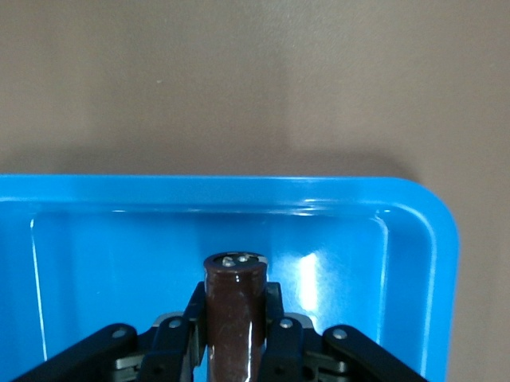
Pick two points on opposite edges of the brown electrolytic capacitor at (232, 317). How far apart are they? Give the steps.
Actual span ~ 2.5 cm
Edges: (206, 317), (264, 317)
Span in pixels = 264 - 206 = 58 px
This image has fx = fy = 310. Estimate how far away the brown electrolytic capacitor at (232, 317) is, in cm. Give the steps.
Depth = focal length * actual span / span in pixels = 310 * 2.5 / 58 = 13.4 cm
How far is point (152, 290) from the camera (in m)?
0.189
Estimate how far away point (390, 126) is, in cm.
17.2
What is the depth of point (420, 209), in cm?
14.6
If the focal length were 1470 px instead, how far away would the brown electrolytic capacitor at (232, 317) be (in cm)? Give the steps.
Depth = focal length * actual span / span in pixels = 1470 * 2.5 / 58 = 63.4 cm
